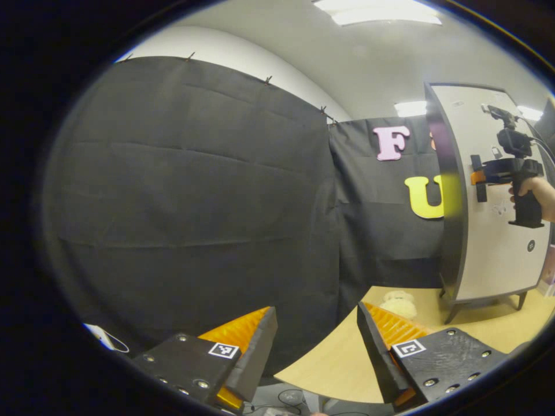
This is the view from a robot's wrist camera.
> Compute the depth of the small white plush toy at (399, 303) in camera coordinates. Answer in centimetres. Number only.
52.5
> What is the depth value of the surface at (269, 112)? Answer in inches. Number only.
47.8
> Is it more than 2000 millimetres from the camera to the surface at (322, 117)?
no
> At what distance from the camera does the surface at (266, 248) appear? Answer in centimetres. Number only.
105.3
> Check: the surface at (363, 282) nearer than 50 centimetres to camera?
no
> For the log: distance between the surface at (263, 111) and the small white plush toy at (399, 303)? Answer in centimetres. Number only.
152.7
